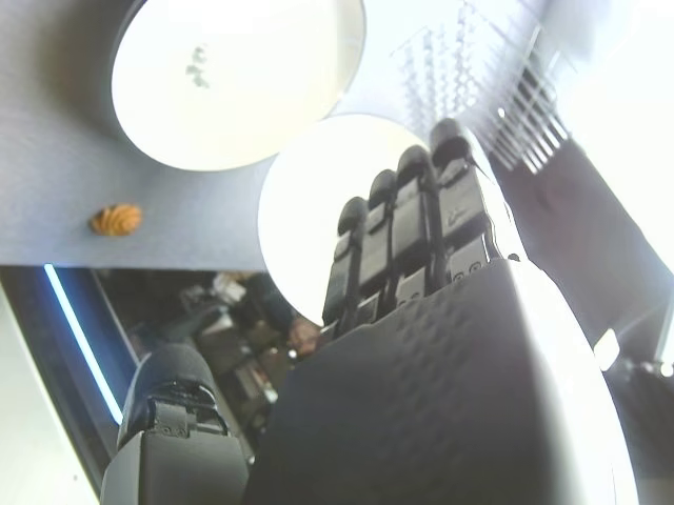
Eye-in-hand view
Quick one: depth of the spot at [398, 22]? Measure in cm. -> about 31.4 centimeters
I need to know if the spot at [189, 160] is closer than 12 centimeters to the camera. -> no
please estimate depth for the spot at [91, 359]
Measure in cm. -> about 52.3 centimeters
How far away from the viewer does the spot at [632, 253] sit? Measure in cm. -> about 59.6 centimeters
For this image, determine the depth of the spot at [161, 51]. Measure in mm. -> about 215 millimeters
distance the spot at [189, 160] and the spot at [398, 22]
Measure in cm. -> about 22.3 centimeters
